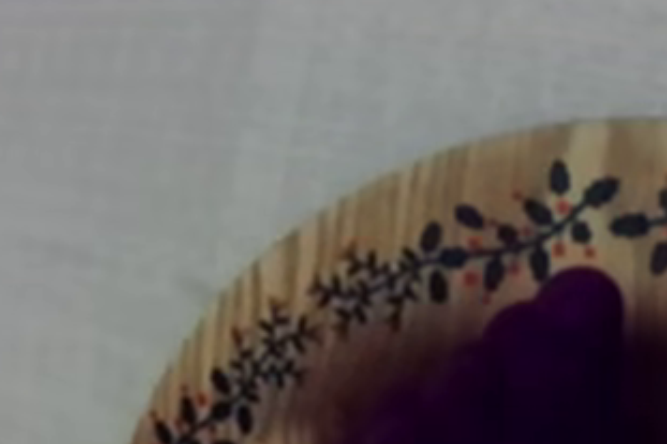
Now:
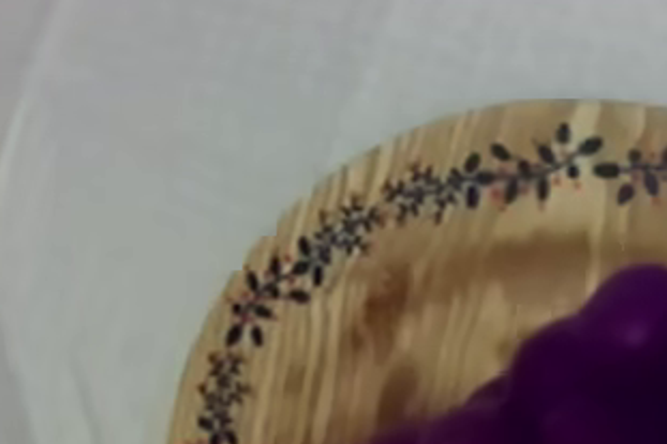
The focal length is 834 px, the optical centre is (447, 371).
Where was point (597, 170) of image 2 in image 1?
[616, 227]
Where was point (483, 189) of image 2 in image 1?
[453, 274]
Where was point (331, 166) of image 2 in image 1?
[241, 259]
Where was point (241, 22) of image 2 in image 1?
[103, 77]
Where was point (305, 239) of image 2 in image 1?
[220, 371]
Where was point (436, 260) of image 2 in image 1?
[402, 383]
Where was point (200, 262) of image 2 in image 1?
[103, 403]
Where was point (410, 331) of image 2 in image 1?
out of view
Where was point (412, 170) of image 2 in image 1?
[349, 258]
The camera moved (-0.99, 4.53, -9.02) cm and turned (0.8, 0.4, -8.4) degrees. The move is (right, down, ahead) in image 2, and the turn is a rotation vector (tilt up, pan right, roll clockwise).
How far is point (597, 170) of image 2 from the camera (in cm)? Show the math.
Same point in image 1: (616, 227)
Lens distortion: too large to triangulate
Depth ~ 28.2 cm
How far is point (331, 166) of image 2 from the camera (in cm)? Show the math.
Same point in image 1: (241, 259)
Lens distortion: too large to triangulate
Depth ~ 32.8 cm
